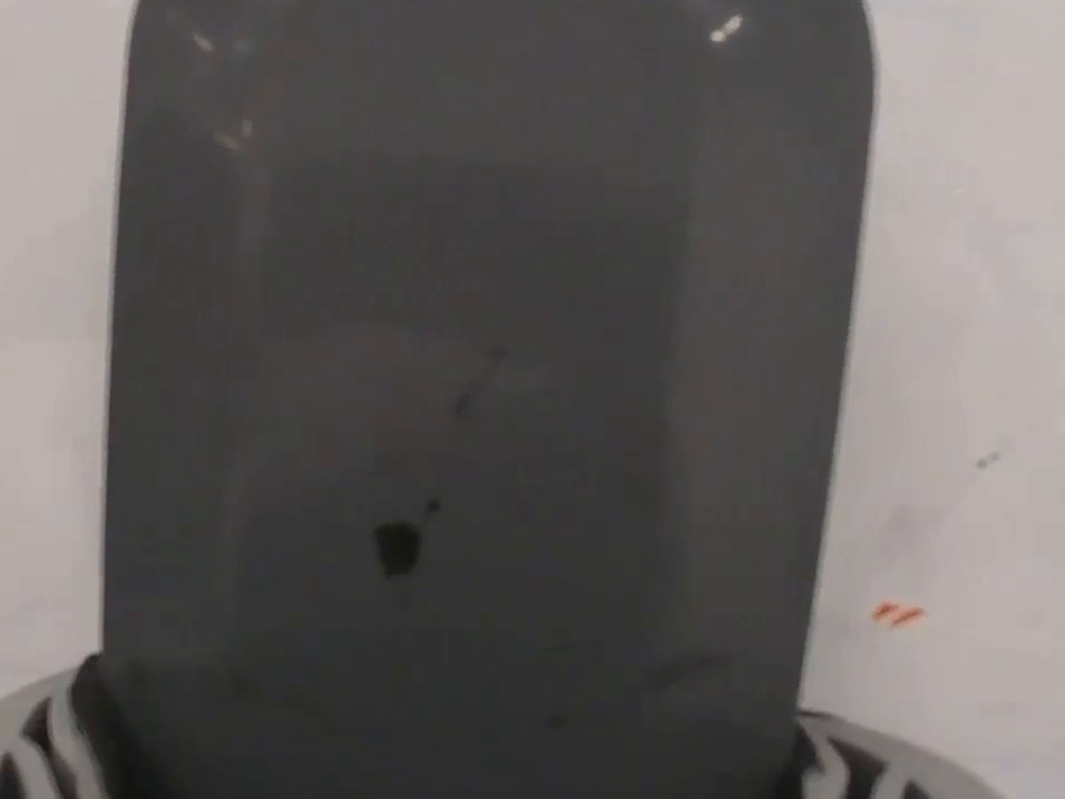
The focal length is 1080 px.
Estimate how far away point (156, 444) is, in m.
0.10
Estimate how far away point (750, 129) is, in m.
0.08
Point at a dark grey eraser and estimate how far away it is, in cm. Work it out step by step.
Location: (478, 373)
Edges: (106, 472), (823, 527)
Span in the image = √((823 − 106)² + (527 − 472)²) = 719 px
Real span ≈ 6.3 cm
Distance = focal length × real span ÷ span in the image = 1080 × 6.3 ÷ 719 = 9.5 cm
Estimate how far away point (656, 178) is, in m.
0.08
